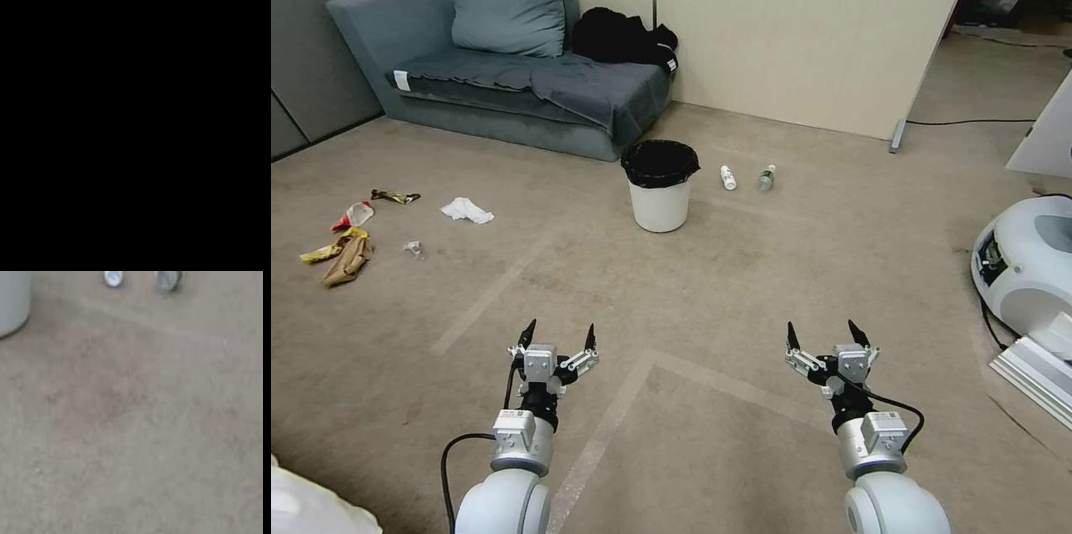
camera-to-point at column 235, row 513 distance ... 0.586 m
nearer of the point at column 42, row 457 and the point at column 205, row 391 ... The point at column 42, row 457
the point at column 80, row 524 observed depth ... 0.548 m
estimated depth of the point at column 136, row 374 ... 0.807 m
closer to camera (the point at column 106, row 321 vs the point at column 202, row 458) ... The point at column 202, row 458
